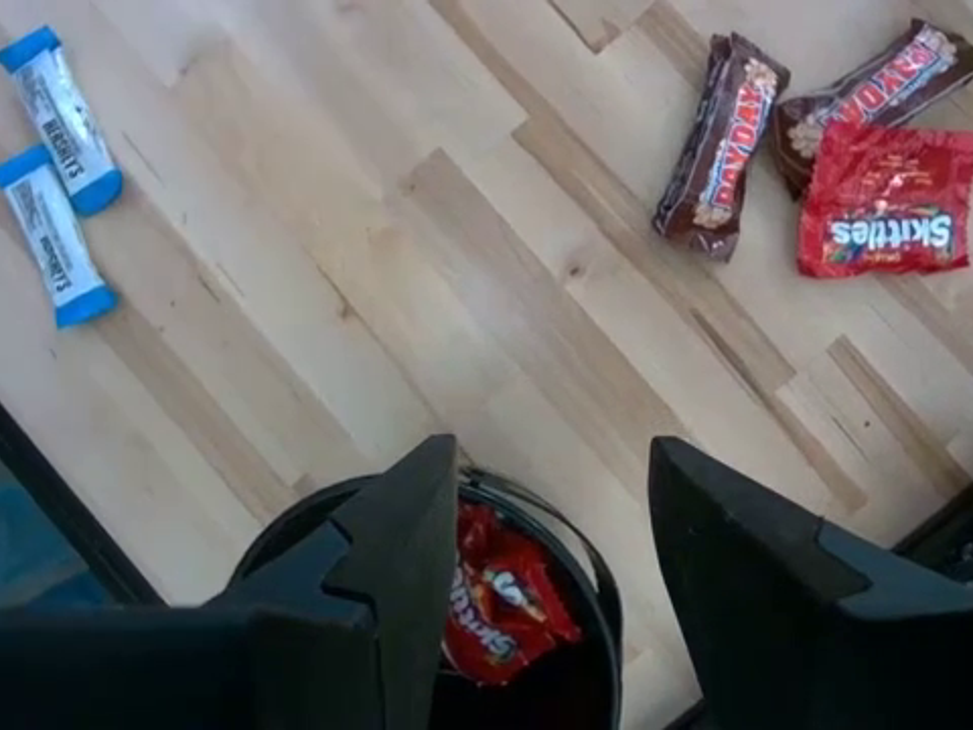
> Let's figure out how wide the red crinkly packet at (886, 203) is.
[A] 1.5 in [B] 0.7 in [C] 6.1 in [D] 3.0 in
D
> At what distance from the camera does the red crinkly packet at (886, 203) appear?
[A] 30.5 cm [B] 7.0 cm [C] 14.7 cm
A
